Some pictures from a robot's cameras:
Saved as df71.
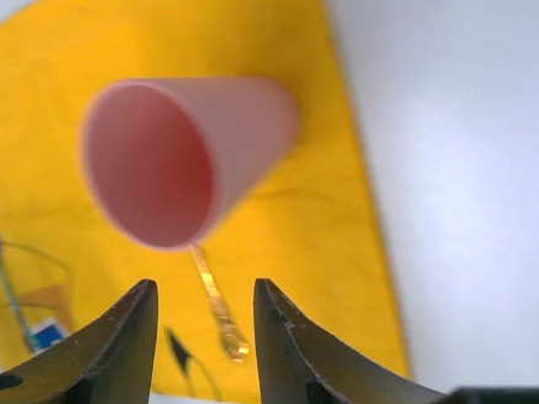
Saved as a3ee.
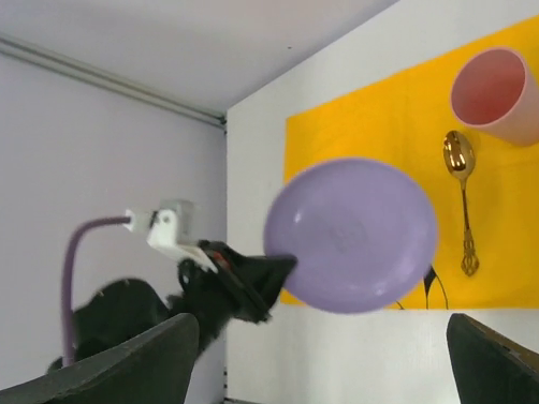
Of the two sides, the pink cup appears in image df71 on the left.
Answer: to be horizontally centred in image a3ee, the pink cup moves left.
